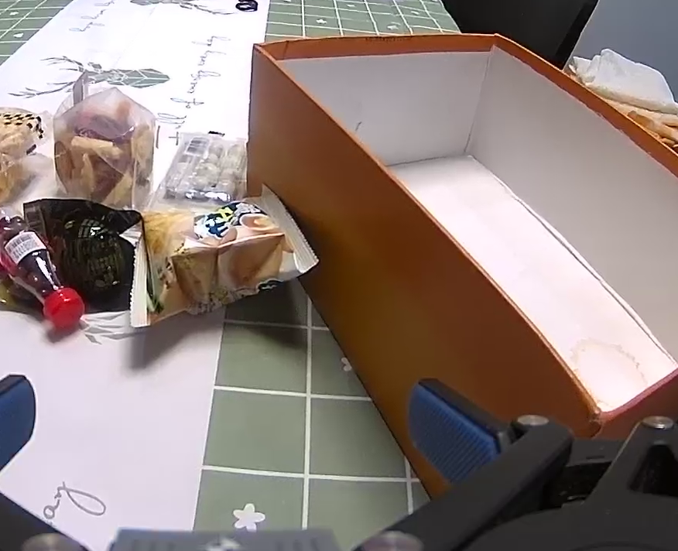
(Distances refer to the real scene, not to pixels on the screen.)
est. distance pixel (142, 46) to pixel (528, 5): 0.54 meters
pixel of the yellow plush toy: not in this picture
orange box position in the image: (388, 226)
